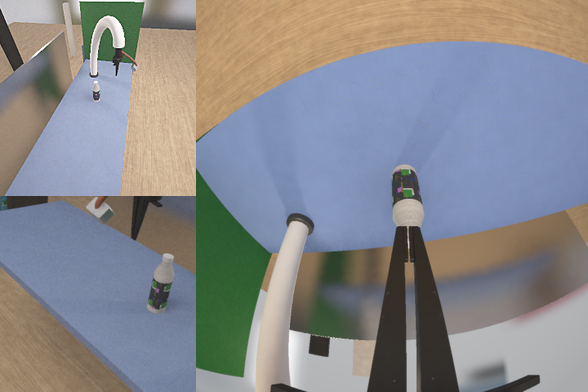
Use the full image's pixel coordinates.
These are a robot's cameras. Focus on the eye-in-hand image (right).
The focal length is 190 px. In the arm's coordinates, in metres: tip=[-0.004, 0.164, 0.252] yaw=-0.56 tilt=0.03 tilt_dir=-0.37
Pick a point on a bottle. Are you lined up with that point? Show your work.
Bottle: pixel (406, 197)
Where the gripper would land: (395, 110)
Offset right in the image ≈ 0.017 m
Offset up in the image ≈ -0.119 m
Image right, in the arm's axes = (cos(yaw), sin(yaw)) = (cos(-0.56), sin(-0.56)) = (0.847, -0.531)
Image up, in the arm's axes = (-sin(yaw), cos(yaw)) = (0.531, 0.847)
Move = offset right × image right + offset up × image up = 0.017 × (0.847, -0.531) + (-0.119) × (0.531, 0.847) = (-0.049, -0.110) m
New position = tip + move = (-0.004, 0.164) + (-0.049, -0.110) = (-0.053, 0.054) m
Distance to move = √((-0.049)² + (-0.110)²) = 0.120 m
Lined up (within 0.02 m)? 0.120 ≥ 0.02, so no
